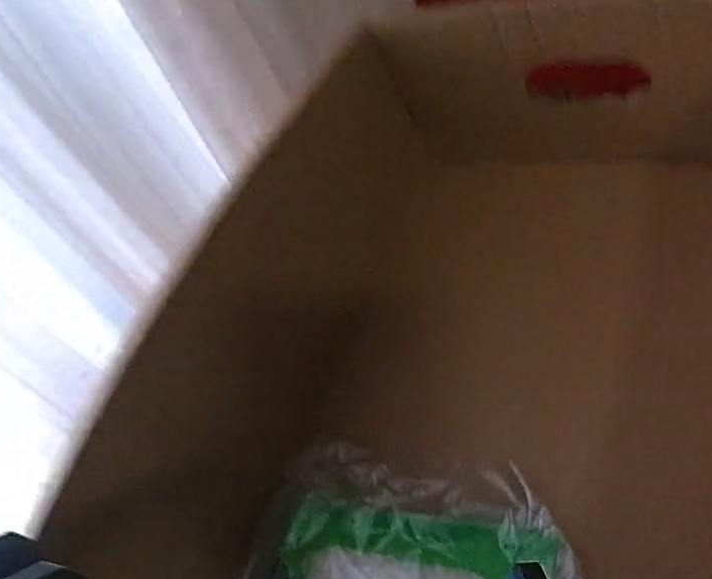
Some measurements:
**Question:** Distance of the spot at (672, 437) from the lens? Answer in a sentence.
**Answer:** The range from the camera to the spot at (672, 437) is 21.4 cm.

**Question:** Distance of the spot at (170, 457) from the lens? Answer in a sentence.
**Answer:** The range from the camera to the spot at (170, 457) is 22.5 cm.

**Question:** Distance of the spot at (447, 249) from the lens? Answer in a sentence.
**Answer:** The range from the camera to the spot at (447, 249) is 33.8 cm.

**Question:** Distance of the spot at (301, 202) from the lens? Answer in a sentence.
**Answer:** The range from the camera to the spot at (301, 202) is 28.9 cm.

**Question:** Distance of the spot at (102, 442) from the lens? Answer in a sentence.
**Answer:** The range from the camera to the spot at (102, 442) is 20.1 cm.

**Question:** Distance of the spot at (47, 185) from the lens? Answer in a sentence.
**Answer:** The range from the camera to the spot at (47, 185) is 33.5 cm.

